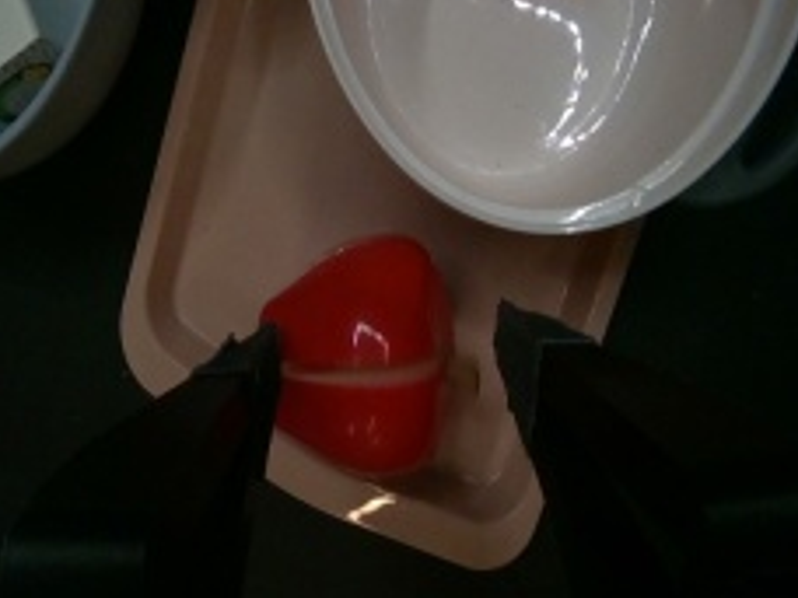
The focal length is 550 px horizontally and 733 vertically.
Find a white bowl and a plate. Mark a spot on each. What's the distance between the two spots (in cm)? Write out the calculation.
White bowl: pixel (558, 78), depth: about 17.6 cm
Plate: pixel (215, 162), depth: about 19.2 cm
Difference across the image: about 11.6 cm
Depth difference = 19.2 - 17.6 = 1.6 cm
Total distance = sqrt(difference across the image^2 + depth difference^2) = sqrt(11.6^2 + 1.6^2) = 11.7 cm
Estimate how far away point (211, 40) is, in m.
0.182
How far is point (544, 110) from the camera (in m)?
0.177
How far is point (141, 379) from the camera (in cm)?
19.2
